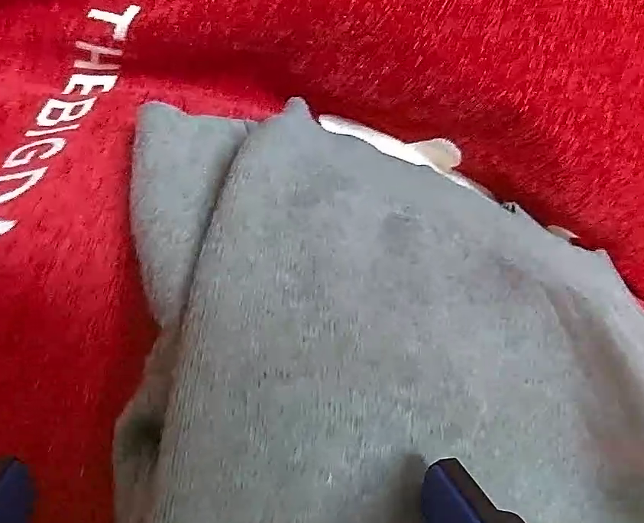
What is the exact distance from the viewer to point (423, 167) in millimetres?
312

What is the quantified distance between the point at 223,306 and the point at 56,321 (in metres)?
0.058

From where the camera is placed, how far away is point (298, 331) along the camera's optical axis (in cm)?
13.1

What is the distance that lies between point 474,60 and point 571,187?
0.144 metres

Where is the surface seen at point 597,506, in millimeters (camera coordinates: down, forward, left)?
(87, 143, -112)

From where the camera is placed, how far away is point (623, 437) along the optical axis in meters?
0.180

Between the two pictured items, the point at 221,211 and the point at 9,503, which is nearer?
the point at 9,503

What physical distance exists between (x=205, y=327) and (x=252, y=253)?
0.116ft

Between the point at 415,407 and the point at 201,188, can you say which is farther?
the point at 201,188

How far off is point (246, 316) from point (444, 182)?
0.694 feet

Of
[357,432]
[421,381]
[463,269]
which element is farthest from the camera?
[463,269]

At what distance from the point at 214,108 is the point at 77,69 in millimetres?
105

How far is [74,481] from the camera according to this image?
0.097 m

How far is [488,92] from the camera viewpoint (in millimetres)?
295

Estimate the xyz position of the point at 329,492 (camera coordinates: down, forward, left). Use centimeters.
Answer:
(5.4, 10.2, -0.3)

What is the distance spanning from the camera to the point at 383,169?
0.262 meters

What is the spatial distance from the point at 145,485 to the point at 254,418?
3.0cm

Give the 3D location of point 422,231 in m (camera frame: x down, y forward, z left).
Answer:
(-0.015, 0.220, -0.047)

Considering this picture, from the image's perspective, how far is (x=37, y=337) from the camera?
0.126 metres

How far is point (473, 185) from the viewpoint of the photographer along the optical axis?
37.6cm

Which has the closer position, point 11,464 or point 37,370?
point 11,464

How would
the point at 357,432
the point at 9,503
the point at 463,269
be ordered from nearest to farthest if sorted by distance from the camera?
the point at 9,503, the point at 357,432, the point at 463,269

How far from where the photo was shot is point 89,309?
0.140m
